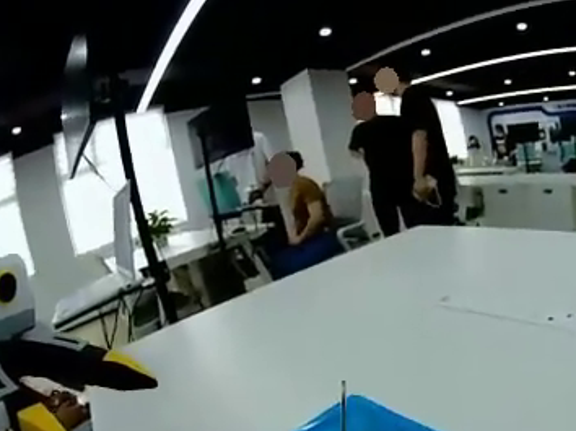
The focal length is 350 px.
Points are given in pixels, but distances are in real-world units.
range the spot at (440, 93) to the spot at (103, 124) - 521 cm
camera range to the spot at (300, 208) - 235 cm
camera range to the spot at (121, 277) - 89 cm
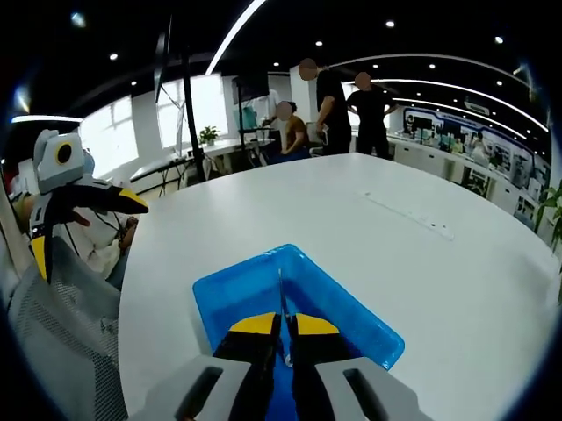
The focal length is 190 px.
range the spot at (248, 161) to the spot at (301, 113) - 200 cm
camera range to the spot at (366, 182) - 54 cm
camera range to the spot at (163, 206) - 49 cm
